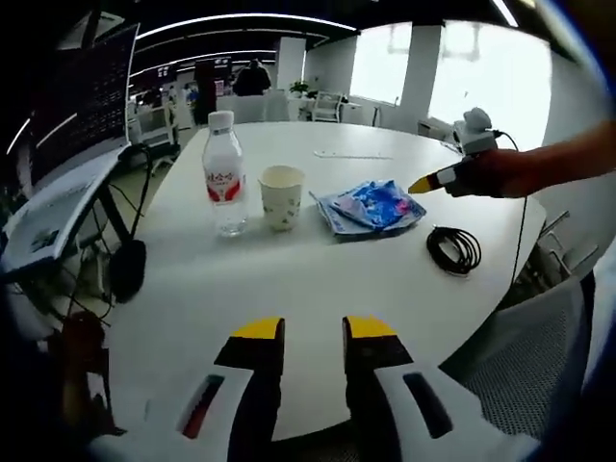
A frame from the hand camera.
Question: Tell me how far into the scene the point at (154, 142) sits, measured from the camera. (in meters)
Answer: Estimated at 1.814 meters.

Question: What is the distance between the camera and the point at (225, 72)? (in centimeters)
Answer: I'd estimate 226.5 centimeters.

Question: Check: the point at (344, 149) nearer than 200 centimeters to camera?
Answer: Yep.

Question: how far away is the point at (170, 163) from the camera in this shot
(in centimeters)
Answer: 210.7 centimeters.

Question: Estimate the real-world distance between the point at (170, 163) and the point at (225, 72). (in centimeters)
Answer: I'd say 167.6 centimeters.

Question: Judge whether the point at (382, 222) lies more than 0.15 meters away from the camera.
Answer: Yep.

